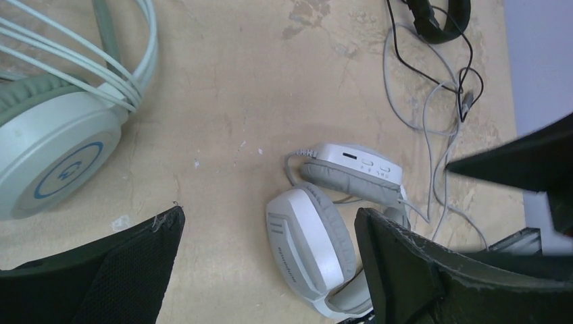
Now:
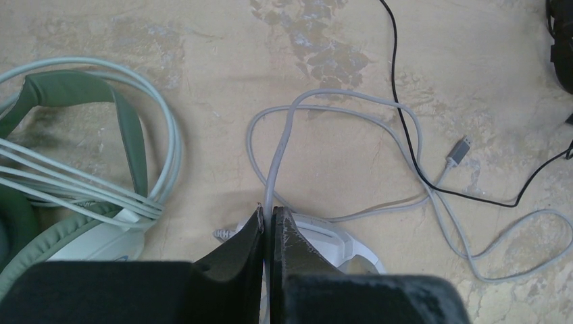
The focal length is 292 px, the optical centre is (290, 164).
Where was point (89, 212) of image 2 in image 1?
[66, 75]
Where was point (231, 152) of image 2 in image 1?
[207, 59]
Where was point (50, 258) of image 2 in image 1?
[22, 114]
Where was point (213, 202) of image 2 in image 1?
[189, 109]
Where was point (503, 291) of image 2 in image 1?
[431, 209]
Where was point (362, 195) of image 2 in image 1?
[330, 118]
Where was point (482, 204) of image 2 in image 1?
[419, 137]
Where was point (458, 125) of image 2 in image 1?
[404, 67]
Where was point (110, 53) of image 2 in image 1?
out of view
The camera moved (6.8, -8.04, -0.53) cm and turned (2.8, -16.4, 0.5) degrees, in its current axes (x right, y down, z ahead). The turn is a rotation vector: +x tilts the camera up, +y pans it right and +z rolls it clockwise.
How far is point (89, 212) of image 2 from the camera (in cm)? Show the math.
Same point in image 1: (66, 75)
Lens distortion: small
Corrected for the turn = (66, 75) rotated by (-2.8, 16.4, -0.5) degrees = (179, 104)
Disparity in y = 104 - 212 = -108 px
Pixels from centre = 104 - 164 = -60 px
Depth = (focal length * move down - pixels from centre * move ahead) / disparity = (292 * (-8.04) - (-60) * (-0.53)) / (-108) = (-2347.68 - 31.8) / (-108) = -2379.48 / (-108) = 22.0 cm
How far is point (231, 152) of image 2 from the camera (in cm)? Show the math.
Same point in image 1: (207, 59)
Lens distortion: small
Corrected for the turn = (207, 59) rotated by (-2.8, 16.4, -0.5) degrees = (293, 79)
Disparity in y = 79 - 152 = -73 px
Pixels from centre = 79 - 164 = -85 px
Depth = (focal length * move down - pixels from centre * move ahead) / disparity = (292 * (-8.04) - (-85) * (-0.53)) / (-73) = (-2347.68 - 45.05) / (-73) = -2392.73 / (-73) = 32.8 cm
